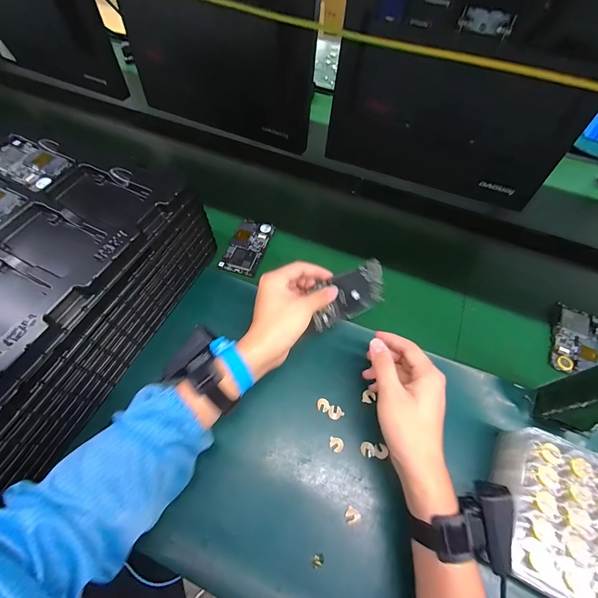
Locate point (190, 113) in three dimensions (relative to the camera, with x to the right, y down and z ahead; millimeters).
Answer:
(-233, -398, 673)

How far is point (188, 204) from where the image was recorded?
17.05 inches

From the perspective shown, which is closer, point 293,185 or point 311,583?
point 311,583

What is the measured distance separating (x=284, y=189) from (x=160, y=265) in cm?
34.5

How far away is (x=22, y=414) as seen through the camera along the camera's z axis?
1.052ft

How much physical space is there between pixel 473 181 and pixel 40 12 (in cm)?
90.6

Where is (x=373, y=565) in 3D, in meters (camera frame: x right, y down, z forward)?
(0.082, 0.291, 0.344)

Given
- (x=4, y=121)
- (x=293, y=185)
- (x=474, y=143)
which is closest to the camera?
(x=474, y=143)

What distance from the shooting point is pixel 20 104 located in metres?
0.81

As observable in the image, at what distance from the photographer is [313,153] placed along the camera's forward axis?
0.62 meters

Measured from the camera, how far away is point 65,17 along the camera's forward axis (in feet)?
2.00

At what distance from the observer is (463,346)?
47.9 centimetres

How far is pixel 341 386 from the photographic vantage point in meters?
0.44

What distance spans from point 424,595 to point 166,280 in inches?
18.14

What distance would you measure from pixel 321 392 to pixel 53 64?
3.060 feet

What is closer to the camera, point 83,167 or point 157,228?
point 157,228

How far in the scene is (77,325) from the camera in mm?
348

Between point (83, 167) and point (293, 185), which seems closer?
point (83, 167)

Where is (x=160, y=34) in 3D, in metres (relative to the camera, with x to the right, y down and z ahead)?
(-0.254, -0.486, 0.578)

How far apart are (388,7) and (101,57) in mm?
601

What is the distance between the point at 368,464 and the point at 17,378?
396 millimetres

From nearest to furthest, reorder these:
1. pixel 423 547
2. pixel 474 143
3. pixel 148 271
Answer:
1. pixel 423 547
2. pixel 148 271
3. pixel 474 143

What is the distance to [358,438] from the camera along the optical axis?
16.09 inches
